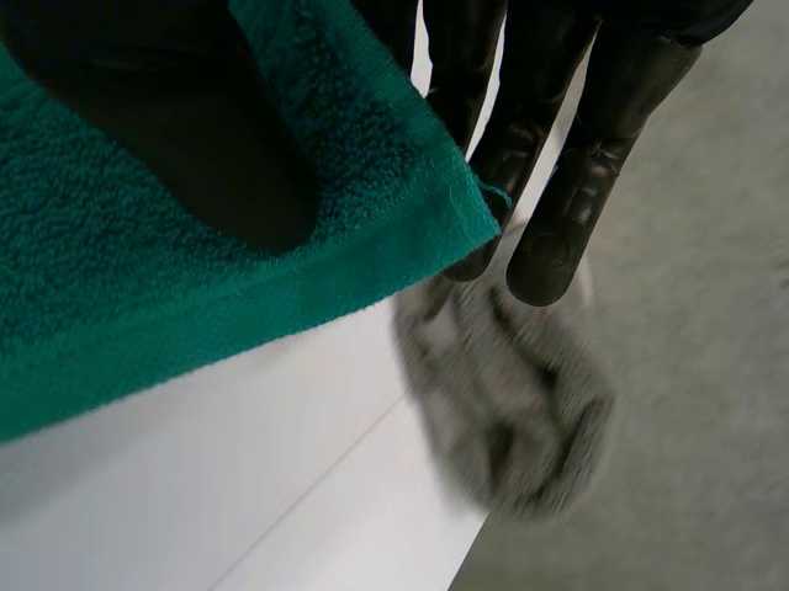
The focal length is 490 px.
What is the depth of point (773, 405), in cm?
59.1
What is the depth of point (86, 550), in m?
0.149
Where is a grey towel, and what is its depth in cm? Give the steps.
Location: (511, 387)
Endpoints: (420, 408), (592, 351)
Apparent size = sqrt((592 - 420)^2 + (408 - 351)^2) = 181 px
Physical size ≈ 10.0 cm
Depth = focal length * physical size / apparent size = 490 * 10.0 / 181 = 27.1 cm
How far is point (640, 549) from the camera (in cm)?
76.9
